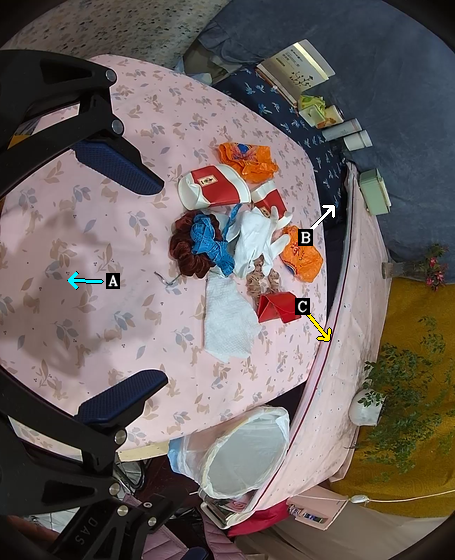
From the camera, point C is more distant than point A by 31.8 centimeters.
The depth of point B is 74.3 centimeters.
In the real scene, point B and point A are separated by 86.2 centimeters, point to point.
